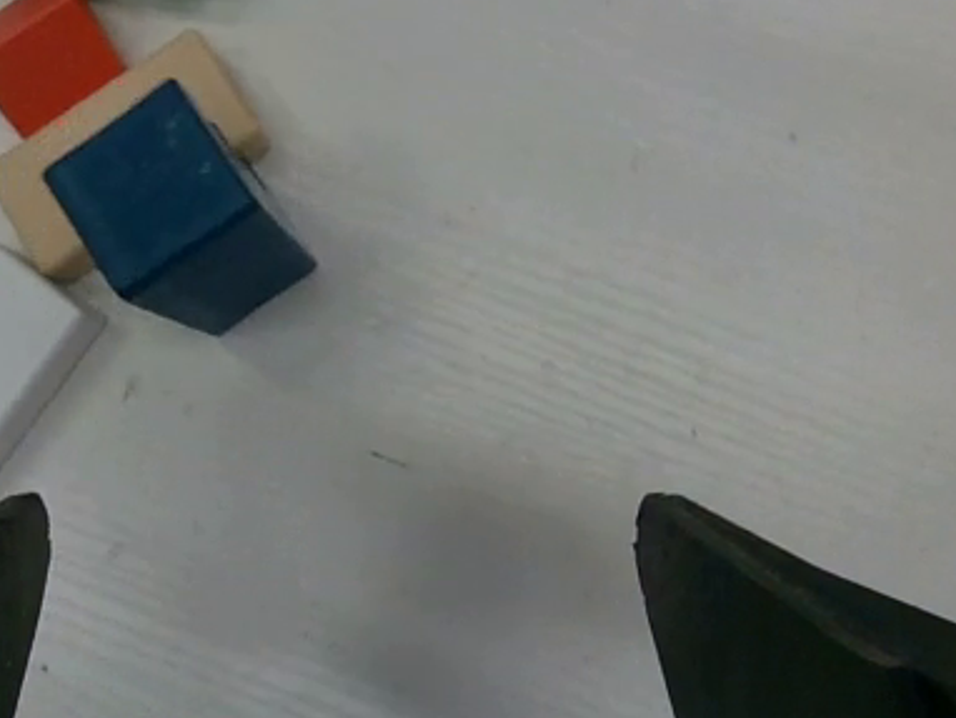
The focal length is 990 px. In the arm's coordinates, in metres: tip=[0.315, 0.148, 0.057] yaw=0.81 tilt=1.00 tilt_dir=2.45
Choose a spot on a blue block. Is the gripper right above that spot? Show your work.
Blue block: pixel (176, 216)
Going straight down, the gripper lands at: (384, 493)
Offset right in the image ≈ -0.031 m
Offset up in the image ≈ 0.047 m
Image right, in the arm's axes = (cos(yaw), sin(yaw)) = (cos(0.81), sin(0.81)) = (0.689, 0.724)
Image up, in the arm's axes = (-sin(yaw), cos(yaw)) = (-0.724, 0.689)
Move = offset right × image right + offset up × image up = -0.031 × (0.689, 0.724) + 0.047 × (-0.724, 0.689) = (-0.055, 0.010) m
New position = tip + move = (0.315, 0.148) + (-0.055, 0.010) = (0.260, 0.158) m
Length of the move = √((-0.055)² + 0.010²) = 0.056 m
Lined up (within 0.02 m)? 0.056 ≥ 0.02, so no
